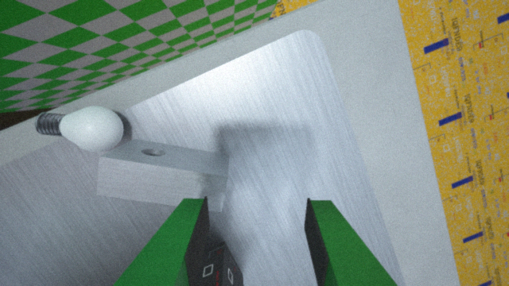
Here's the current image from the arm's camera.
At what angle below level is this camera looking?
76°
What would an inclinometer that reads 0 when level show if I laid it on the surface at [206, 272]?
90°
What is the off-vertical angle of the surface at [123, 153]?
0°
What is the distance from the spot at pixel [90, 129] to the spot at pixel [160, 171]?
4.9 cm
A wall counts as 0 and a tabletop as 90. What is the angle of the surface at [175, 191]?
90°
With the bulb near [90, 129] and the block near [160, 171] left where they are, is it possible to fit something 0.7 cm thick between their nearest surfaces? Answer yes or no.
No
